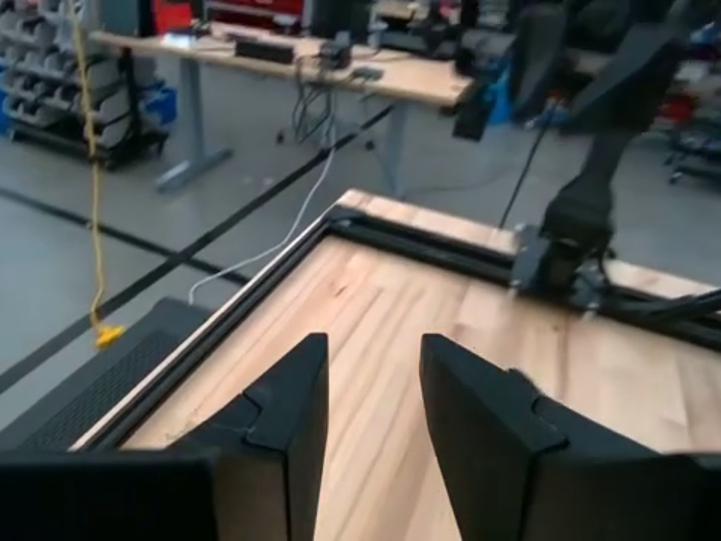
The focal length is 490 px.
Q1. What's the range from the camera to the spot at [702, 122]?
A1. 3.71 metres

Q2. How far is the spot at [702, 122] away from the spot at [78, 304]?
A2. 4.26 metres

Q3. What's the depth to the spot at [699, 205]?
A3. 3.30 metres

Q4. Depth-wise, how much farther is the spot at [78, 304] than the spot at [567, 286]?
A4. 1.17 metres

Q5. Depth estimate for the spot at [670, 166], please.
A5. 3.79 metres

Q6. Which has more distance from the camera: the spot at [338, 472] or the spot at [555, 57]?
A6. The spot at [338, 472]

